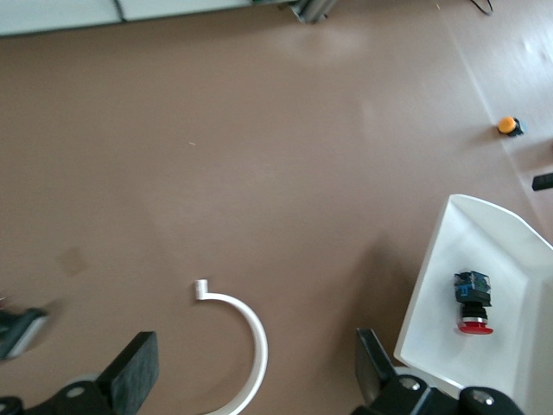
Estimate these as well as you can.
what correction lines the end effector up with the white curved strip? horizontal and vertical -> The offset is 0.032 metres left and 0.196 metres down.
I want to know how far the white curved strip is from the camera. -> The white curved strip sits about 0.432 metres away.
